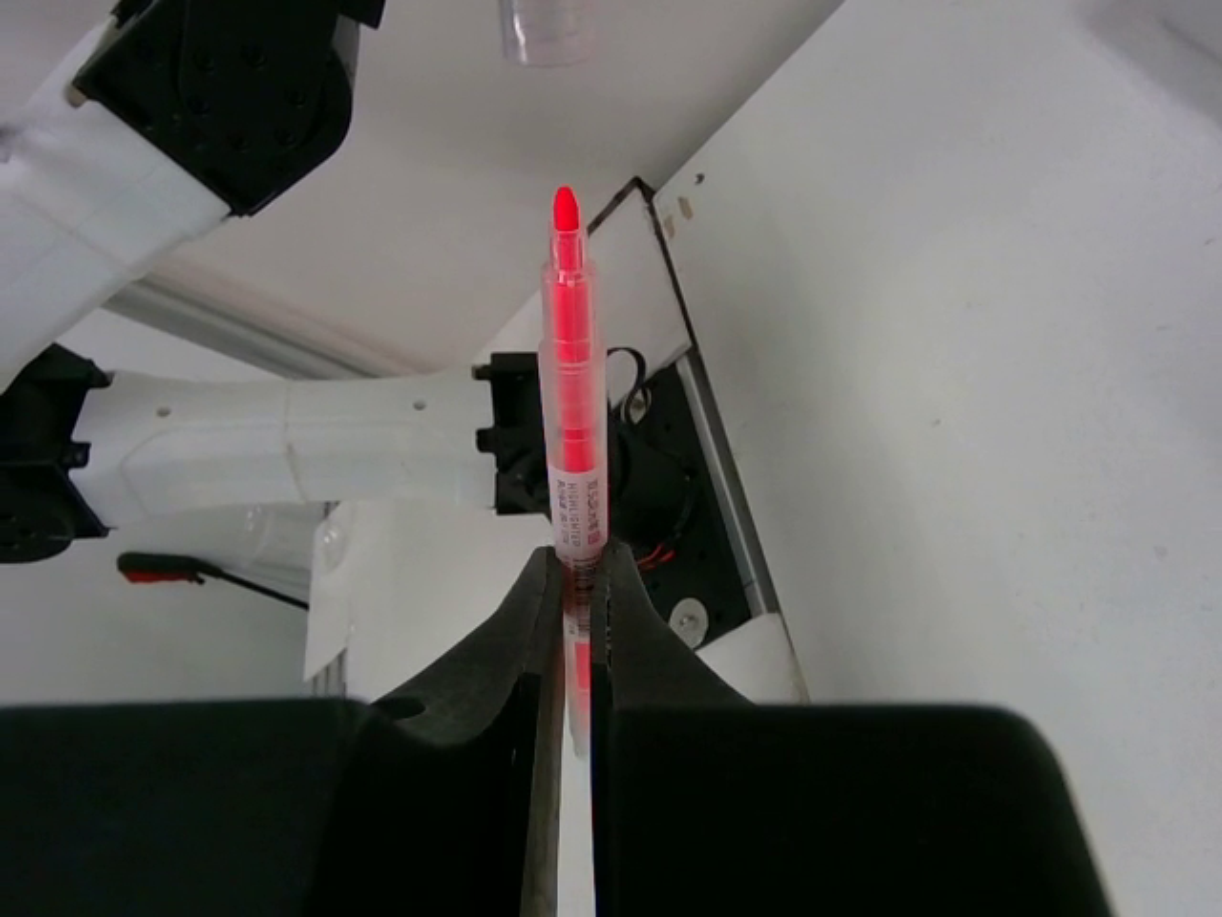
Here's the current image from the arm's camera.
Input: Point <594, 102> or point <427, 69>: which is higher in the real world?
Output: Point <427, 69>.
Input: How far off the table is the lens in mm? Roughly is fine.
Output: 333 mm.
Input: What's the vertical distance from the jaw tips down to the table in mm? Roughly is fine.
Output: 241 mm.
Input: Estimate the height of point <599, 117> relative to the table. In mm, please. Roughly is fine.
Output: 70 mm.
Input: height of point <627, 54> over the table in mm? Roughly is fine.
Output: 85 mm.
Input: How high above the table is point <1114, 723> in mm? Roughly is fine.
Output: 0 mm.
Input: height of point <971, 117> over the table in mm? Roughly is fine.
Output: 0 mm.
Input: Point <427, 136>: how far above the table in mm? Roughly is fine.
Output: 168 mm.
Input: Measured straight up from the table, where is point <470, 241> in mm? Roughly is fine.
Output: 88 mm.
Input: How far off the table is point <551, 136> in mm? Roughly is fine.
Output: 91 mm.
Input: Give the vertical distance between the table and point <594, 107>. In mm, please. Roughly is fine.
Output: 78 mm.
